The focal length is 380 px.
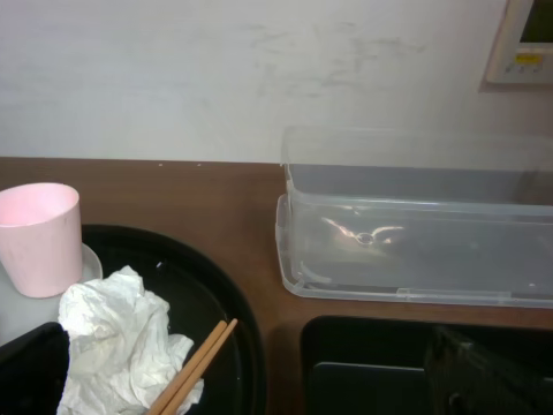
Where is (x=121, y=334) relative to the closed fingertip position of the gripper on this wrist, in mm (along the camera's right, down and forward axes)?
(-102, 57, 164)

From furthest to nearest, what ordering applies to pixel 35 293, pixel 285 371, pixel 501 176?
pixel 501 176
pixel 35 293
pixel 285 371

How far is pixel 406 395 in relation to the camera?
268mm

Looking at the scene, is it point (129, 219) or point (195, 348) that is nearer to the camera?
point (195, 348)

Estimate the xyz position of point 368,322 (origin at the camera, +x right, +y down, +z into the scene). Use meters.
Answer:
(0.064, 0.081, 0.272)

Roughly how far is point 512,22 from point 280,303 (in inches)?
19.80

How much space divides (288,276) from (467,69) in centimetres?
43.1

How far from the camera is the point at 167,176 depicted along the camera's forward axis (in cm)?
56.3

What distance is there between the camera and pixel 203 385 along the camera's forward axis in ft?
0.85

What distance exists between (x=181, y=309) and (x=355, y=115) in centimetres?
41.7

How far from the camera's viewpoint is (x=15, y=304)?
307 mm

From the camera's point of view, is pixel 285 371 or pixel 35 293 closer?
pixel 285 371

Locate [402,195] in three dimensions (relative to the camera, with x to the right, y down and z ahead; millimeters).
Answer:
(164, -16, 506)

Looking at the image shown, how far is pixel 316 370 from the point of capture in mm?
280

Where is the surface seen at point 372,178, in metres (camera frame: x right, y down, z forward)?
(0.122, -0.038, 0.493)

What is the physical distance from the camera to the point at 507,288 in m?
0.36

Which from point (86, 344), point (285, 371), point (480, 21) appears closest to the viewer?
point (86, 344)

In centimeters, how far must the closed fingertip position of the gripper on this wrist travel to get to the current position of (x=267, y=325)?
23.4

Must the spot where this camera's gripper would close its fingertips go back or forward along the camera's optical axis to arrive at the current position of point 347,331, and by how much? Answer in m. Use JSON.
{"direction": "forward", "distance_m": 0.179}

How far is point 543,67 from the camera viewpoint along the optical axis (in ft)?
1.86

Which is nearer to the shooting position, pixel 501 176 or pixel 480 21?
pixel 501 176

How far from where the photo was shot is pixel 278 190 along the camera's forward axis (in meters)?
0.54

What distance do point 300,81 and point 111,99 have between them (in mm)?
296

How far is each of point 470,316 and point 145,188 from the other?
42.4 centimetres

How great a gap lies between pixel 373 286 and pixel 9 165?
58.5cm

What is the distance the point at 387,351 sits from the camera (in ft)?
0.93

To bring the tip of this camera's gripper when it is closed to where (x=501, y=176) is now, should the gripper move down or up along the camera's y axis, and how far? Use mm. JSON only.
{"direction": "up", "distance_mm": 73}
